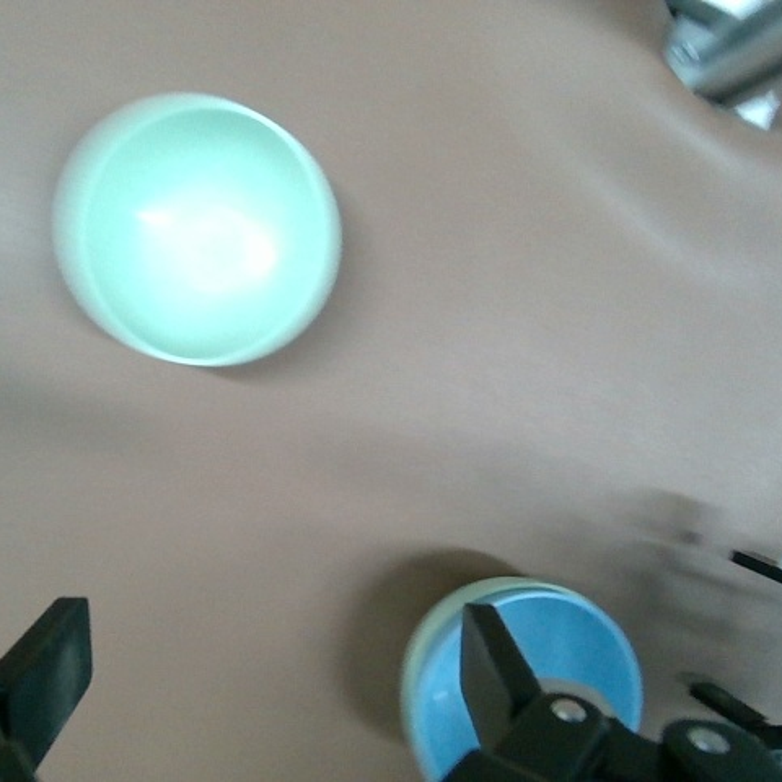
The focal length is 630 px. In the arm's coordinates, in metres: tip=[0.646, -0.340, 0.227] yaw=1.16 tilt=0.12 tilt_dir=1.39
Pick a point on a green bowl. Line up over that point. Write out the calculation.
Green bowl: pixel (197, 215)
Where the gripper would land: (257, 477)
Gap right in the picture ≈ -0.032 m
Gap up in the picture ≈ 0.158 m
Picture right, in the arm's axes = (cos(yaw), sin(yaw)) = (cos(1.16), sin(1.16)) = (0.399, 0.917)
Picture up, in the arm's axes = (-sin(yaw), cos(yaw)) = (-0.917, 0.399)
Move = gap right * picture right + gap up * picture up = -0.032 * (0.399, 0.917) + 0.158 * (-0.917, 0.399) = (-0.158, 0.034) m
Goal = tip + move = (0.646, -0.340) + (-0.158, 0.034) = (0.488, -0.306) m
Distance to move = sqrt((-0.158)^2 + 0.034^2) = 0.162 m
Lined up before moving (within 0.02 m)? 0.162 >= 0.02, so no
